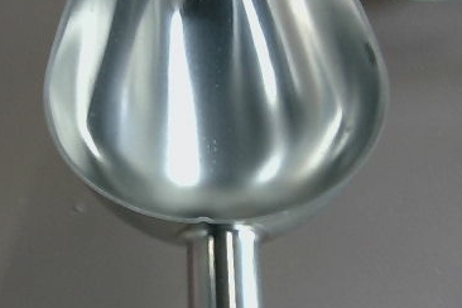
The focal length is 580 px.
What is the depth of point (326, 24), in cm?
16.5
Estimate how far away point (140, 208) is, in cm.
13.7
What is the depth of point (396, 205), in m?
0.361
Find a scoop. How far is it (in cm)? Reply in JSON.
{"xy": [216, 88], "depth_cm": 15.9}
